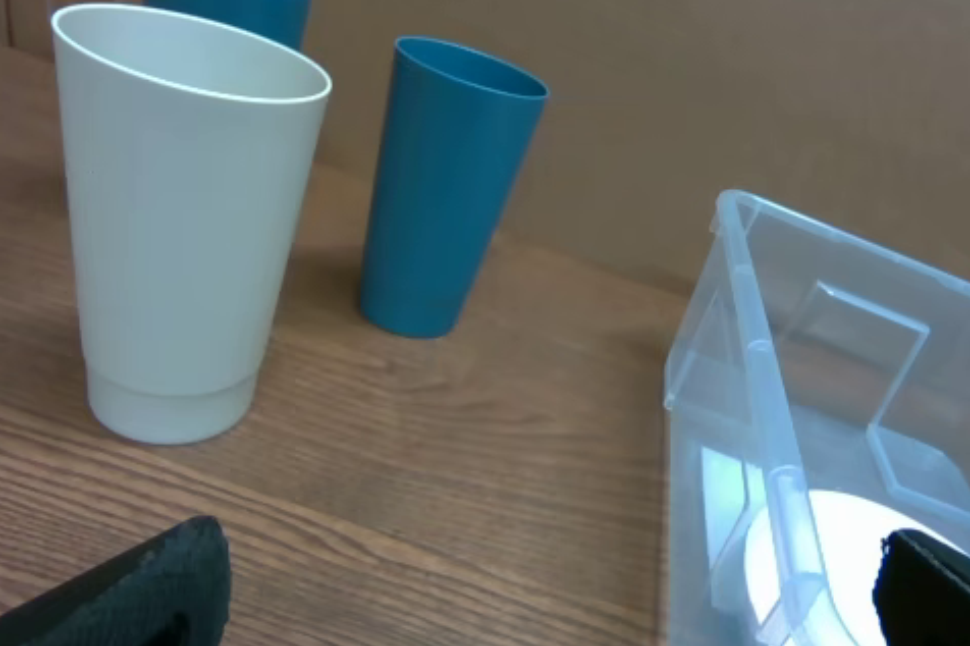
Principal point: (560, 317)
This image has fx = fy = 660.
- What would the coordinates of the blue cup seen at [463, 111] be in the camera's reference frame (x right, y down, z forward), in mm?
= (-49, -106, 340)
